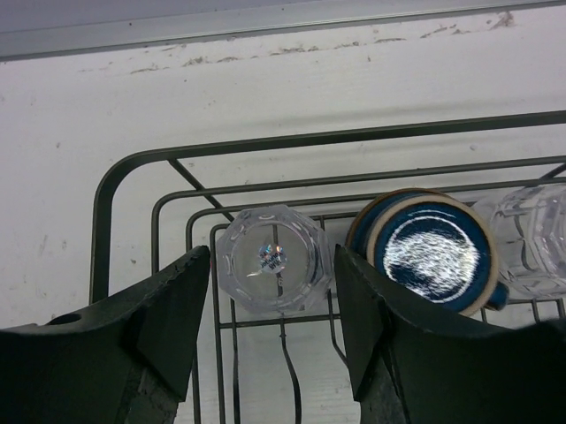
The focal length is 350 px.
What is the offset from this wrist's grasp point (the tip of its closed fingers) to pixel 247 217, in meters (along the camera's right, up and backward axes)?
(-0.010, 0.023, -0.001)

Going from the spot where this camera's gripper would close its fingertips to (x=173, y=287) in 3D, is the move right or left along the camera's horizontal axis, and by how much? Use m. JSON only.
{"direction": "left", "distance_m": 0.028}

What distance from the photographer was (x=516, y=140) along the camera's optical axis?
0.240 meters

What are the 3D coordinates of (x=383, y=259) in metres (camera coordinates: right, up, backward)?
(0.037, -0.017, -0.134)

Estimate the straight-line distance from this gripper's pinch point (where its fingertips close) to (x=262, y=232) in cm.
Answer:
1.7

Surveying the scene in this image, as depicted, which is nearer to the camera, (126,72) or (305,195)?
(305,195)

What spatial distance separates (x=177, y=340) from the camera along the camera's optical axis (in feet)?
0.360

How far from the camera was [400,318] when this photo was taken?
0.230 ft

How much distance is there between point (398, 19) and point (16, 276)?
343 millimetres

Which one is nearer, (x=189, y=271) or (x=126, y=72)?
(x=189, y=271)

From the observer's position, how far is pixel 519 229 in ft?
0.518

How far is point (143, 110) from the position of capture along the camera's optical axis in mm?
260

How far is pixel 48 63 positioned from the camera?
0.271 meters

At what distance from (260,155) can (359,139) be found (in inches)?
4.97

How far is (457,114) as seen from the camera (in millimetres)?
245

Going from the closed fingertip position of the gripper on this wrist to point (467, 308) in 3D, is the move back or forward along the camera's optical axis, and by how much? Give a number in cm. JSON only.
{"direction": "back", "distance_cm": 1.9}

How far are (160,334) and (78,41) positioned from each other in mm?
284

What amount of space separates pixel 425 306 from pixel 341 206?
165 millimetres

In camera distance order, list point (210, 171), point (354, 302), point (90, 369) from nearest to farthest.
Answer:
point (90, 369), point (354, 302), point (210, 171)

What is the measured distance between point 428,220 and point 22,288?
0.906 ft

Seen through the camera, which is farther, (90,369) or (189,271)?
(189,271)

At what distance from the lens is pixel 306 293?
148mm

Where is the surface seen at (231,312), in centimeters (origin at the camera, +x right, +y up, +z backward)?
(-3.9, -6.6, -23.5)

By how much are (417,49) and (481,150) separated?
0.291 ft

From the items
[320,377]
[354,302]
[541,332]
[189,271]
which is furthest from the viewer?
[320,377]

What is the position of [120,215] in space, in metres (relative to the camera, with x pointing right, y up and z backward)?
(-0.122, -0.001, -0.249)

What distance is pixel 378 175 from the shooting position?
190 millimetres
